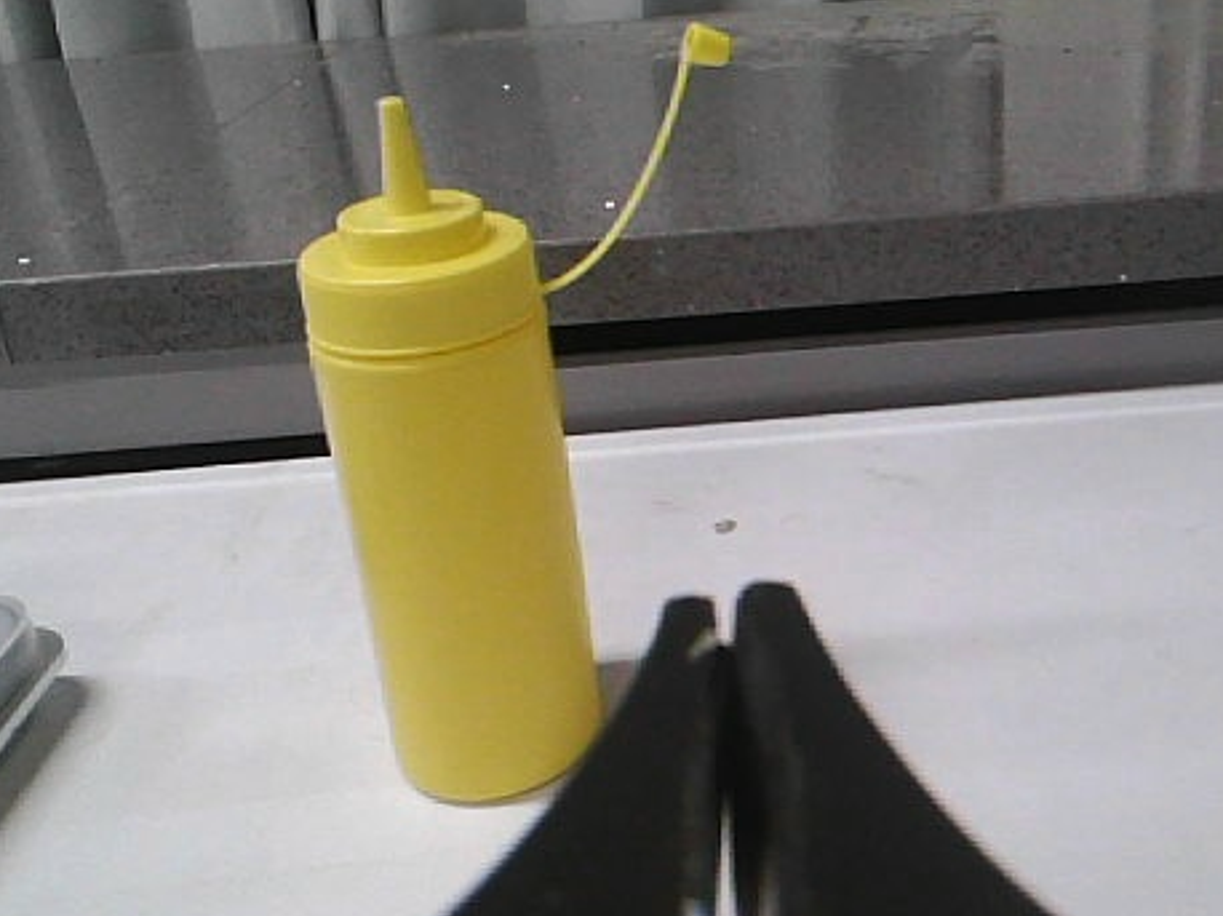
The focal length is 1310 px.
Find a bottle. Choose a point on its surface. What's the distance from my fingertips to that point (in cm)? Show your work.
Where the fingertips would meet: pixel (762, 690), depth ≈ 11.7 cm
Bottle: pixel (425, 313), depth ≈ 32.5 cm
Forward = object depth − fingertip depth = 32.5 − 11.7 = 20.8 cm
Right of the fingertips ≈ -7.8 cm
Down from the fingertips ≈ -3.6 cm
Distance = √(forward² + right² + down²) = √(20.8² + (-7.8)² + (-3.6)²) = 22.5 cm
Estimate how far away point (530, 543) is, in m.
0.361
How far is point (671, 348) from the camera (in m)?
0.614
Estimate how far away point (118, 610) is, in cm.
50.1
